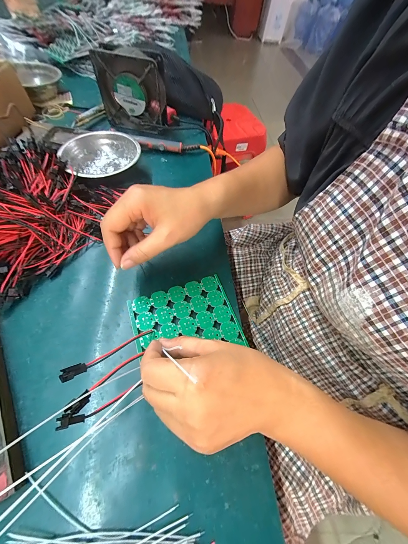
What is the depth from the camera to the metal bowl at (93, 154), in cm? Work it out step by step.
Edge pixels: (57, 157), (141, 147)
Real size across the view ≈ 14.6 cm
Size in the image = sqrt((141 - 57)^2 + (157 - 147)^2) = 85 px
Focal length ≈ 220 px
Distance = focal length * real size / size in the image = 220 * 14.6 / 85 = 37.8 cm
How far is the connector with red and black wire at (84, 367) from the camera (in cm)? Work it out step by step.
Edge pixels: (58, 375), (152, 331)
Real size across the view ≈ 9.6 cm
Size in the image = sqrt((152 - 58)^2 + (375 - 331)^2) = 104 px
Distance = focal length * real size / size in the image = 220 * 9.6 / 104 = 20.3 cm
